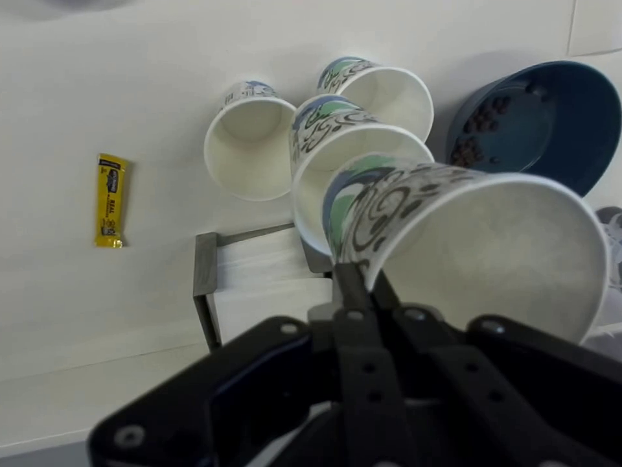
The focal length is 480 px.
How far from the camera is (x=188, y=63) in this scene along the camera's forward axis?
1.429ft

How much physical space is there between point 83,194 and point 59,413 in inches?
11.28

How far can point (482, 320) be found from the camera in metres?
0.127

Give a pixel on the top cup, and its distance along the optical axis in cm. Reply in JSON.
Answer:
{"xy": [335, 152], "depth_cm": 26.9}

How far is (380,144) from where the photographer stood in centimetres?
27.1

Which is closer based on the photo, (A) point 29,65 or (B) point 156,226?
(A) point 29,65

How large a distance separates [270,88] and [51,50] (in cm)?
19.7

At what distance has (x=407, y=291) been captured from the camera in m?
0.218

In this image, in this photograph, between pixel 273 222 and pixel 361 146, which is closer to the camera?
pixel 361 146

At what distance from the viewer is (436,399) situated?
4.02 inches

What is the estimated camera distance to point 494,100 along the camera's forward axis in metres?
0.513

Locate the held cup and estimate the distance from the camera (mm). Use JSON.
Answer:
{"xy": [469, 250], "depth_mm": 210}

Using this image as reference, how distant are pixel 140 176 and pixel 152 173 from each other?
0.012 metres

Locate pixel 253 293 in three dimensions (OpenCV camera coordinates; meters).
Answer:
(-0.059, 0.061, 0.481)

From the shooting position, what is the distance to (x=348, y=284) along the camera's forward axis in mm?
151

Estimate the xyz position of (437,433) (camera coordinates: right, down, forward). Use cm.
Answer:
(2.3, 3.7, 9.0)

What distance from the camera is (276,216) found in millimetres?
545

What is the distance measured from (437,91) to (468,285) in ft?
1.116

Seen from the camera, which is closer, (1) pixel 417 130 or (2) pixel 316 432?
(2) pixel 316 432
